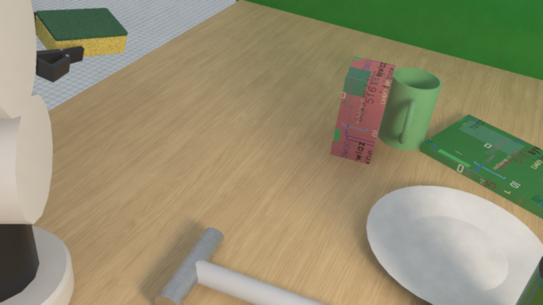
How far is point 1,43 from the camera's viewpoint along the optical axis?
36.8 cm

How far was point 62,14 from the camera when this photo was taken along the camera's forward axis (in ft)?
2.60

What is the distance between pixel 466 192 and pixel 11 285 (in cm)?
56.6

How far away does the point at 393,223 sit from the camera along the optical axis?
68.6 centimetres

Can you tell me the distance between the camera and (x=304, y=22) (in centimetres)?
124.0

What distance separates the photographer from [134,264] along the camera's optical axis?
59.9cm

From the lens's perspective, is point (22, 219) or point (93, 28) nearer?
point (22, 219)

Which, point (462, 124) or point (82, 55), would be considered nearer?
point (82, 55)

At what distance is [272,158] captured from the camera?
2.593ft

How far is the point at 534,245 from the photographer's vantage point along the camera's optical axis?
67.1 centimetres

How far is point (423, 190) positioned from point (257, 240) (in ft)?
0.81

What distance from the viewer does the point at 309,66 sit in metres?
1.05

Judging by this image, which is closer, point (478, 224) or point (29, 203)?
point (29, 203)

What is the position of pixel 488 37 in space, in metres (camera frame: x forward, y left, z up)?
(1.117, -0.447, 0.237)

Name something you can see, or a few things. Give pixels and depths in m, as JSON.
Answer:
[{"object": "sponge", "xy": [81, 30], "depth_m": 0.779}, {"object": "box", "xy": [362, 109], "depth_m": 0.758}, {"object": "mug", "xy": [409, 108], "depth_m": 0.776}, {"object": "plate", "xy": [453, 246], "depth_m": 0.670}]

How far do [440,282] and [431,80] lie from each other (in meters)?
0.34

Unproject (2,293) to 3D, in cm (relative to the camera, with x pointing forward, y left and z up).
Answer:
(49.6, 24.6, -12.9)

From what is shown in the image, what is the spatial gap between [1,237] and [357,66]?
506 mm
